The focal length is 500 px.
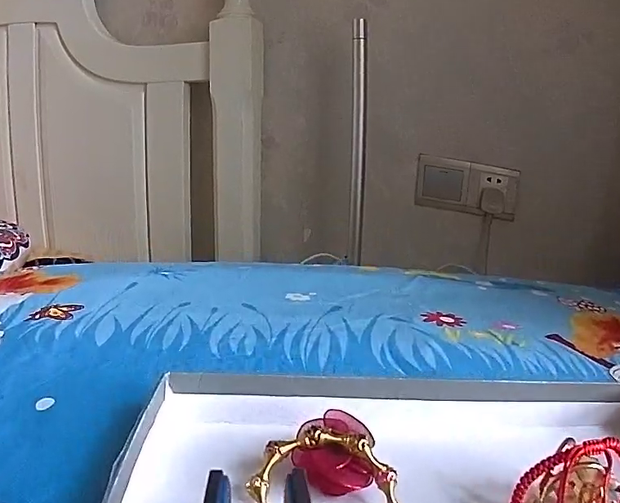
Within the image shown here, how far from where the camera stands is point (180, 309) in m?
0.403

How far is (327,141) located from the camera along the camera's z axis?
2.759ft

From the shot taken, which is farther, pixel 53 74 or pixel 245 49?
pixel 53 74

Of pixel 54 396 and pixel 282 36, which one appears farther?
pixel 282 36

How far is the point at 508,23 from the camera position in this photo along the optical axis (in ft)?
2.418

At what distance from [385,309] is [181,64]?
587 millimetres

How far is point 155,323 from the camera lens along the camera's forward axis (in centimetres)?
38.1

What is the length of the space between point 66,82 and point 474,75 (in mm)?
713

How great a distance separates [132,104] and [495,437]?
2.615 ft

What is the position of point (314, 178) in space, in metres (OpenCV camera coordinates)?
(0.010, -0.126, 0.859)

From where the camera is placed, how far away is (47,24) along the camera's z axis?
0.811 metres

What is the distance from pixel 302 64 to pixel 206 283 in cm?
51.0

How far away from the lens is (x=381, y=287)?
18.88 inches

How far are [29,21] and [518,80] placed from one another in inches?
34.86

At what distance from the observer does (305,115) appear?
836mm

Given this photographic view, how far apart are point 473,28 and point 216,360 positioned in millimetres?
702

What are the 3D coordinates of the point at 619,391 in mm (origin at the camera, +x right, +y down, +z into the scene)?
(196, 75, 264)

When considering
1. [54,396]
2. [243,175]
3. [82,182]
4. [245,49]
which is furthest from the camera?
[82,182]

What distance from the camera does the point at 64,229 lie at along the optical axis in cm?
91.4

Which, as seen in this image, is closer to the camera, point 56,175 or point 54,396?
point 54,396

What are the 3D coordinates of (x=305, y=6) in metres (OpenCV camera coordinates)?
(0.001, -0.419, 0.785)

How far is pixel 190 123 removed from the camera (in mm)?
838

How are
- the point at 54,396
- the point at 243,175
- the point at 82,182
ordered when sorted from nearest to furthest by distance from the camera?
the point at 54,396 < the point at 243,175 < the point at 82,182
